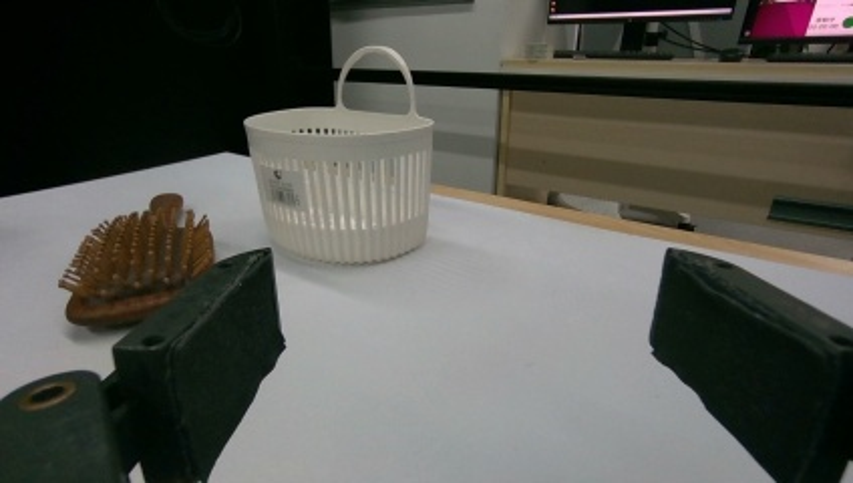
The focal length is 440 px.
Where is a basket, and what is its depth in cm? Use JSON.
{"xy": [343, 186], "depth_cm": 30.9}
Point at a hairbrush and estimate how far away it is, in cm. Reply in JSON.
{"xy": [135, 264], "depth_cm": 27.1}
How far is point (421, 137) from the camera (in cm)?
32.2
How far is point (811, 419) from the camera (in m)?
0.06
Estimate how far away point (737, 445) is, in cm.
18.3
